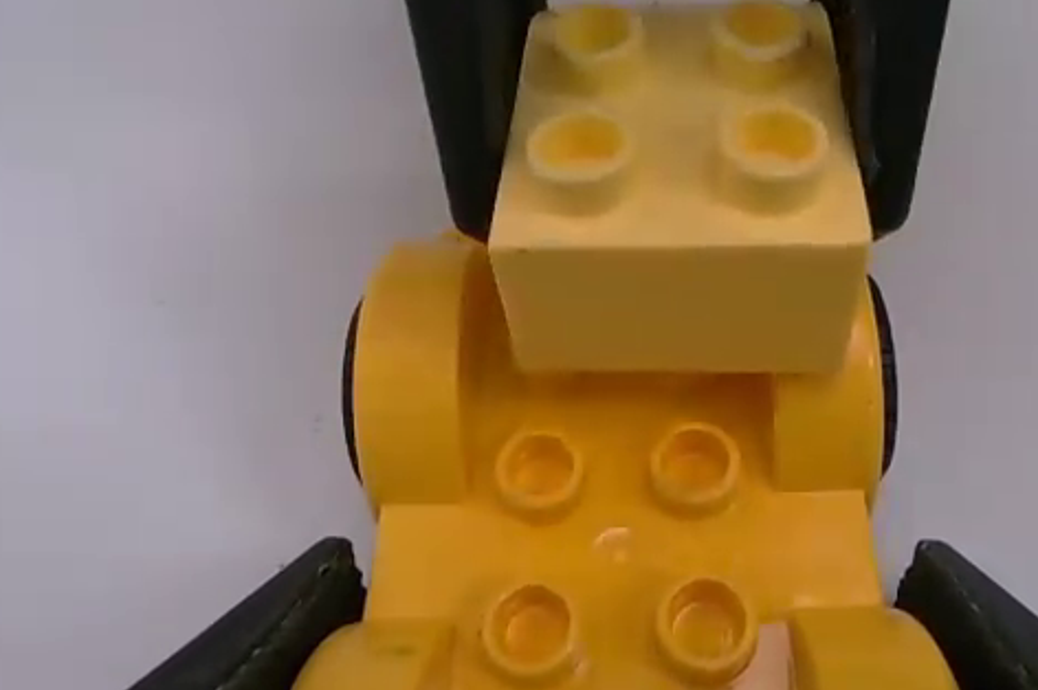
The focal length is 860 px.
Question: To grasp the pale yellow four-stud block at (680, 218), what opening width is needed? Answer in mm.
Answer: Roughly 33mm.

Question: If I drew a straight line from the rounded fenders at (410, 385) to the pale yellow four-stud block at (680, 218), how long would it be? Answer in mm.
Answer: About 35mm, straight-line.

